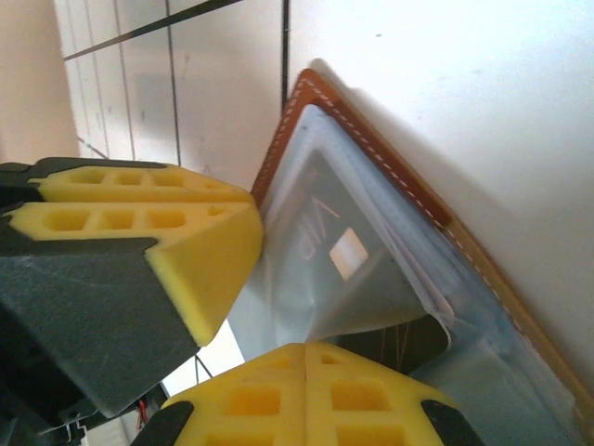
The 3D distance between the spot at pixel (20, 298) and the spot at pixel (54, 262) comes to 1.1 cm.
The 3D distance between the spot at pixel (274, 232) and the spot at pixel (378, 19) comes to 6.5 cm.
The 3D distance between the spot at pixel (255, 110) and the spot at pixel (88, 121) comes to 37.2 cm.
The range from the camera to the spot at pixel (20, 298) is 7.8 cm.
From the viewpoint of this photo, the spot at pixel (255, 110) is 13.0 cm away.
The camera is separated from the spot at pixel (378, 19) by 8.2 cm.
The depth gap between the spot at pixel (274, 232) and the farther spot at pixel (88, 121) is 30.0 cm.
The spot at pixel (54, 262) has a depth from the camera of 7.6 cm.
